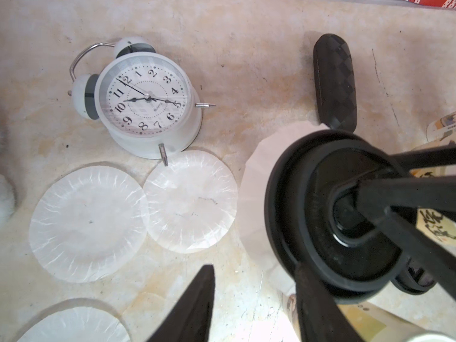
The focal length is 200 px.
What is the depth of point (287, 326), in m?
0.256
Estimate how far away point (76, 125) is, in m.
0.256
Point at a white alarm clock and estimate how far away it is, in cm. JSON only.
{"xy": [141, 96], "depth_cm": 23.7}
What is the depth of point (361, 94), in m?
0.357
